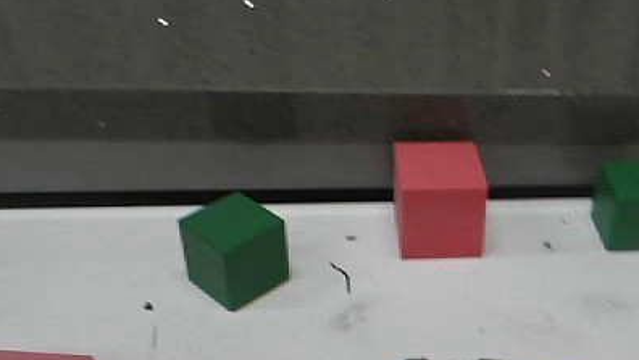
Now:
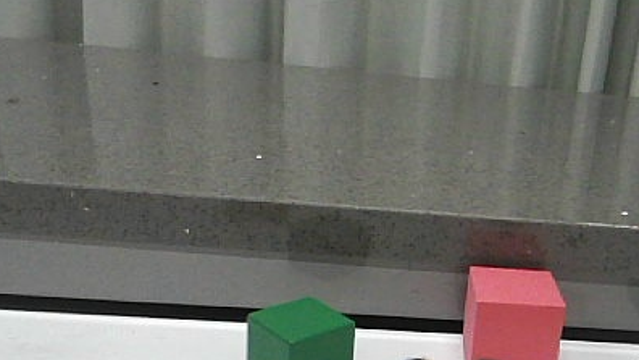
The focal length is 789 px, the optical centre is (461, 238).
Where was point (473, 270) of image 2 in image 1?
[397, 147]
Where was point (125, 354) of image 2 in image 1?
[60, 255]
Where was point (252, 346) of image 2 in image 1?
[187, 247]
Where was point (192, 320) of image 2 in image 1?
[123, 208]
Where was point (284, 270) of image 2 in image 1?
[209, 154]
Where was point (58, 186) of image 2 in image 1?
out of view
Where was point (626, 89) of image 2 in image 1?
out of view
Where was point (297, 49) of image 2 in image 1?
out of view
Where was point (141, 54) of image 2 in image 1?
out of view
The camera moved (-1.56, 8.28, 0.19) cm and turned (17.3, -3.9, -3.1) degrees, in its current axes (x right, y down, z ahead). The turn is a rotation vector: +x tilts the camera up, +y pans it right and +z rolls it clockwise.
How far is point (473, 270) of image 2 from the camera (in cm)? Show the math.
Match in image 1: (397, 147)
Lens distortion: small
Without the rotation = (397, 147) rotated by (-17.3, 3.9, 3.1) degrees = (449, 385)
Parallax in y = 385 - 270 = 115 px
Pixels from centre = 385 - 238 = 147 px
Depth = (focal length * move down - pixels from centre * move ahead) / parallax = (789 * 8.28 - 147 * 0.19) / 115 = (6532.92 - 27.93) / 115 = 6504.99 / 115 = 56.6 cm
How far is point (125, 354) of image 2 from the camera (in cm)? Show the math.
Match in image 1: (60, 255)
Lens distortion: small
Without the rotation = (60, 255) rotated by (-17.3, 3.9, 3.1) degrees = (101, 476)
Parallax in y = 476 - 354 = 122 px
Pixels from centre = 476 - 238 = 238 px
Depth = (focal length * move down - pixels from centre * move ahead) / parallax = (789 * 8.28 - 238 * 0.19) / 122 = (6532.92 - 45.22) / 122 = 6487.7 / 122 = 53.2 cm
